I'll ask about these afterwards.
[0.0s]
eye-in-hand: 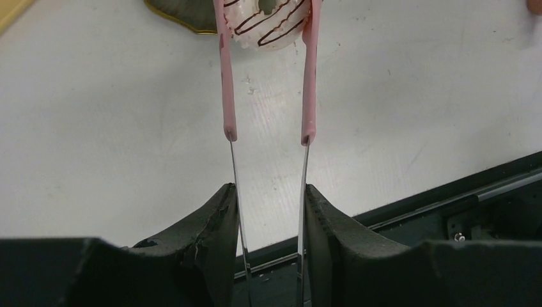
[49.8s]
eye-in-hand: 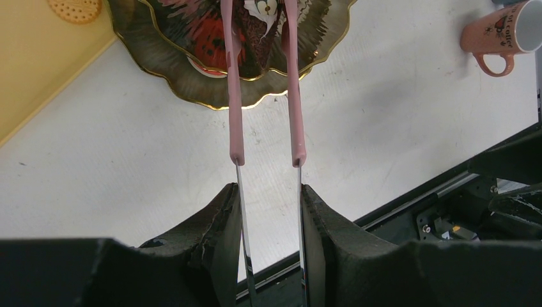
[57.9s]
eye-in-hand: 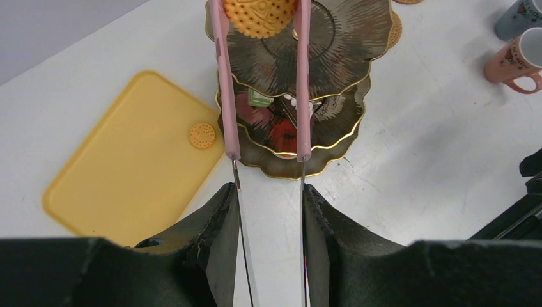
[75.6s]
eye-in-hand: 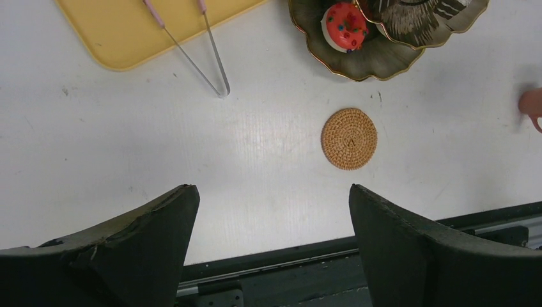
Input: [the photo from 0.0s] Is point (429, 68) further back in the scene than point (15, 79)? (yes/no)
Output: Yes
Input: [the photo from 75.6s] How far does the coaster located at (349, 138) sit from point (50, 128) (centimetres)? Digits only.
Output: 41.4
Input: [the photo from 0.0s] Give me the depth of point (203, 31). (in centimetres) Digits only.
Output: 25.6
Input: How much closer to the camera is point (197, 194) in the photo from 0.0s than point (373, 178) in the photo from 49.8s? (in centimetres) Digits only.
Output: 13.7
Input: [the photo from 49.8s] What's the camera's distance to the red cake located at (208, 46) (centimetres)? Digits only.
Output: 30.3
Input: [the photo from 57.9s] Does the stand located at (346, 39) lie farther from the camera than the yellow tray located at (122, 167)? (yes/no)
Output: No
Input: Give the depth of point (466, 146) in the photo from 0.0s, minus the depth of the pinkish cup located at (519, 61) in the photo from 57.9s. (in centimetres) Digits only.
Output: -6.8
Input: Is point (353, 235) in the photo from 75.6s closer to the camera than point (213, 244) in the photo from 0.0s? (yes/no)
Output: No
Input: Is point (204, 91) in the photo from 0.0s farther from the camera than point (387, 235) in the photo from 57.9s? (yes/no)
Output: No
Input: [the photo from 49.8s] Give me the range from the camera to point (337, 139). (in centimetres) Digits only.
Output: 42.2
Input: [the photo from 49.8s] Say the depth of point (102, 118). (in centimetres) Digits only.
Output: 32.1
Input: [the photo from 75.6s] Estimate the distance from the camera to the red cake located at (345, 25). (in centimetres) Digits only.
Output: 38.4
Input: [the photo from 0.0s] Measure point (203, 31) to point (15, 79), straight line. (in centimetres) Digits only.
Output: 19.1
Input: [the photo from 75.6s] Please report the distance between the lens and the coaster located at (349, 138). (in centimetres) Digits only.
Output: 44.6
